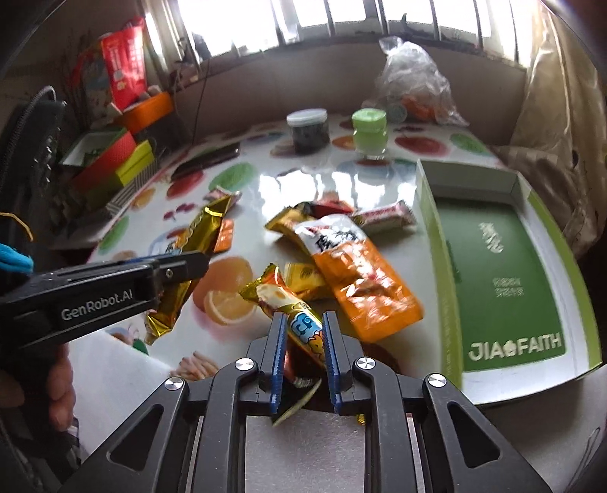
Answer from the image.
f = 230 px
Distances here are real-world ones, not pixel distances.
**How far is the point at (422,94) located from the point at (378,217)?**
36.2 cm

**How far is the point at (172,151) located from the point at (239,251)?**
64.4 cm

**How far is the point at (464,167) located from the point at (408,368)?**
22.8 cm

